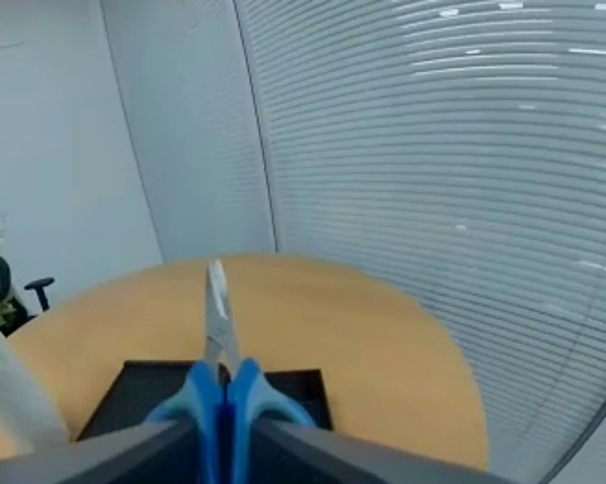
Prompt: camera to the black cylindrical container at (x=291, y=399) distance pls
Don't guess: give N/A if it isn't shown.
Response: N/A

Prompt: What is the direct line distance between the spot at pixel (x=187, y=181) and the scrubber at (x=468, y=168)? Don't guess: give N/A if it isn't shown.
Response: N/A

